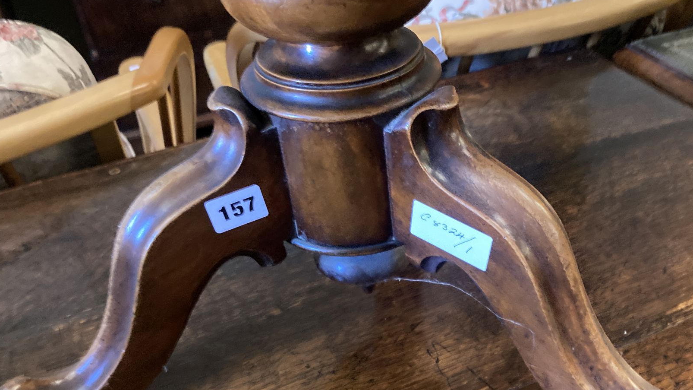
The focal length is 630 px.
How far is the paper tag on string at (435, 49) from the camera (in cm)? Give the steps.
Edges: (427, 39), (446, 60)
Physical size: about 3.2 cm
Apparent size = sqrt((446 - 427)^2 + (60 - 39)^2) = 28 px
Distance = focal length * physical size / apparent size = 630 * 3.2 / 28 = 72.0 cm
